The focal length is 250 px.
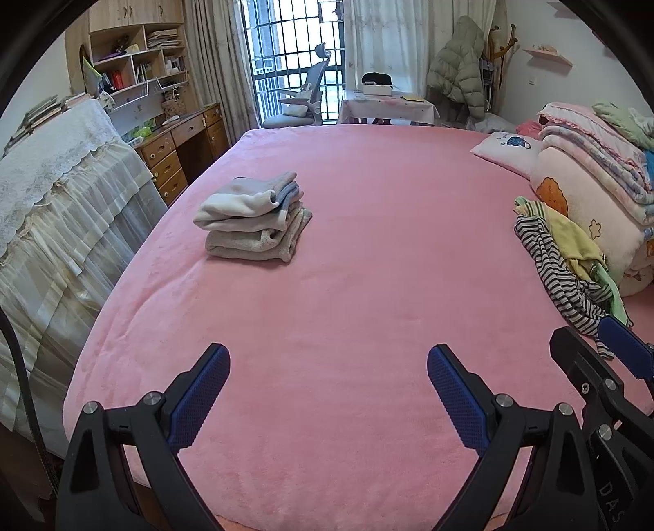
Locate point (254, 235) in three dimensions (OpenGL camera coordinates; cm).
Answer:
(-16.3, 9.6, -54.7)

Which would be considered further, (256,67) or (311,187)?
(256,67)

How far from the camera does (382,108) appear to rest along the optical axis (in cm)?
142.8

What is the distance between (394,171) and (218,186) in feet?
2.17

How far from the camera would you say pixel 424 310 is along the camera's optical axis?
0.46 m

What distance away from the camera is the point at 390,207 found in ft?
2.30

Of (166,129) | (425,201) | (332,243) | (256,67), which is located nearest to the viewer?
(332,243)

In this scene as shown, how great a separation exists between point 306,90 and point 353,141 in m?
1.07

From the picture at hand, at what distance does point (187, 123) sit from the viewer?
1.44 m

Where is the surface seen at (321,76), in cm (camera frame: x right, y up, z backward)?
(-3.3, 156.1, -149.9)

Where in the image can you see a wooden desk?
(184, 147)

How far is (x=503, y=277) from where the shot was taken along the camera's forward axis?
1.672 feet

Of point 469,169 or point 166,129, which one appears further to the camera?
point 166,129

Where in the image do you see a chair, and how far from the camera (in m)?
(303, 98), 1.528 m

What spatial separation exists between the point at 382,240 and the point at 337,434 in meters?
0.45

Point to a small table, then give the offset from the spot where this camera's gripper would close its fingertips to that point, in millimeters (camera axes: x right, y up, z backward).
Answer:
(388, 106), offset (436, 1222, -1287)

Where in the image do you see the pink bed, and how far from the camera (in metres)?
[348,286], 0.514 metres

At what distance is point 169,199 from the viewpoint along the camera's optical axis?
141.7 cm

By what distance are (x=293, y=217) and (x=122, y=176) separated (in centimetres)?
105.2

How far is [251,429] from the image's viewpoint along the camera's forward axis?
328 mm

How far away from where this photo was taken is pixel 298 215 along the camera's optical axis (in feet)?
2.08
